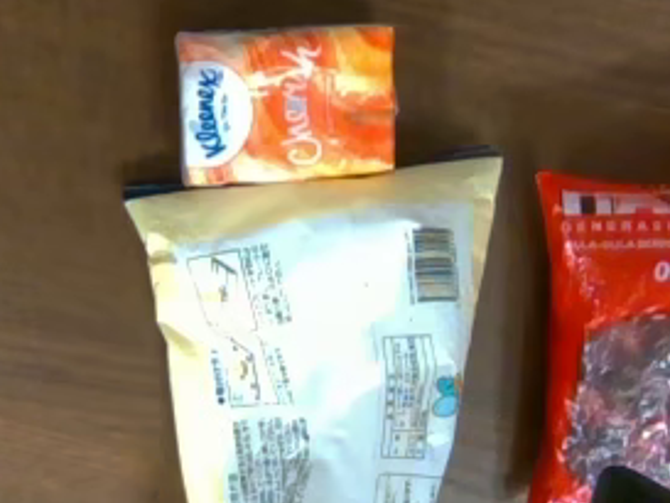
Question: What depth does the camera see pixel [430, 499] at (cm)?
Answer: 26

Question: How far into the scene is pixel [501, 285], counting from the camera (cm)?
Answer: 33

Question: I'd like the distance from the camera to pixel [234, 38]. [cm]
Answer: 27

Question: Pixel [138, 101] — depth (cm)?
Answer: 29

Question: Identify the one closer to the camera: pixel [28, 13] or pixel [634, 175].
Answer: pixel [28, 13]

Question: Quick one: depth of pixel [141, 472] (cm)?
Answer: 32

